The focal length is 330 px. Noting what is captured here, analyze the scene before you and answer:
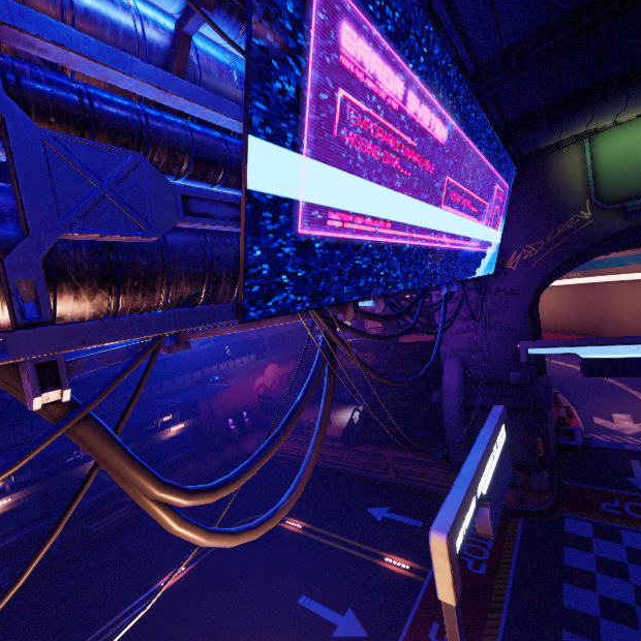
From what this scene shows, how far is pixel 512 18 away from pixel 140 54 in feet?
23.1

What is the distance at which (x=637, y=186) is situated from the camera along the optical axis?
13649 mm

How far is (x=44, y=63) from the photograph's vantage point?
9.28 ft

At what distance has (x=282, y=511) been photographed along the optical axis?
4905mm

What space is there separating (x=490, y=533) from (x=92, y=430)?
7141mm

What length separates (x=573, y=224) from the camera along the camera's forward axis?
1556 cm

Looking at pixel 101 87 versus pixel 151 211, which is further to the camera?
pixel 101 87

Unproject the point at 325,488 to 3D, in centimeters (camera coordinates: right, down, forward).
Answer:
(27, 993, 1958)

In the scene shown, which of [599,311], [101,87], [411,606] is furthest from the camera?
[599,311]

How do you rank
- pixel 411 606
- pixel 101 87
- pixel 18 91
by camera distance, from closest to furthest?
1. pixel 18 91
2. pixel 101 87
3. pixel 411 606

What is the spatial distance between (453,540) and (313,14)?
6.68 meters

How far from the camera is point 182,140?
11.7ft

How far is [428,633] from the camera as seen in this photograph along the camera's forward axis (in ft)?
34.6

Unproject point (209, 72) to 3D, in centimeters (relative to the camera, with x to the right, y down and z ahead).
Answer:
(-151, -337, 449)

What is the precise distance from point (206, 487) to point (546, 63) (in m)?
11.6

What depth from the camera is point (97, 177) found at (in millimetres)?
2529

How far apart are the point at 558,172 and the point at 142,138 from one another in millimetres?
18676

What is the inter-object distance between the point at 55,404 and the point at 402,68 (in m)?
5.93

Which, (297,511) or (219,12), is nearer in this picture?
(219,12)

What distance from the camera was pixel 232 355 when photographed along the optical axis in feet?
110

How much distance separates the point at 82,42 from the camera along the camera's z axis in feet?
8.20

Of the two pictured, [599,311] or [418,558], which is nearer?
[418,558]

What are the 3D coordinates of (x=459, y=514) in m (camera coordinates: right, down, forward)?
(2.14, 2.98, 5.09)
